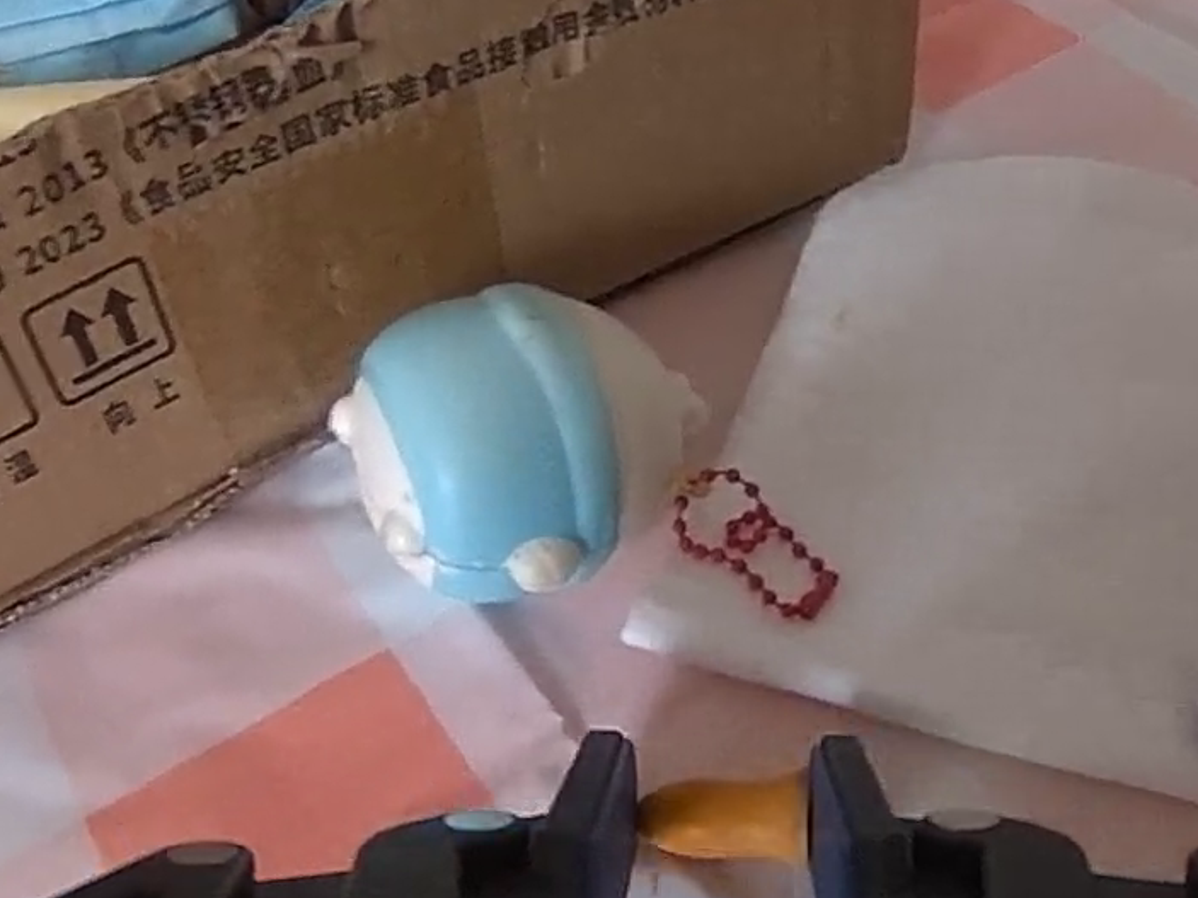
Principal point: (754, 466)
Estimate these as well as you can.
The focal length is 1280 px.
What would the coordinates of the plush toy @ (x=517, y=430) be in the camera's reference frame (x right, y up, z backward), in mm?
(-28, 4, -168)
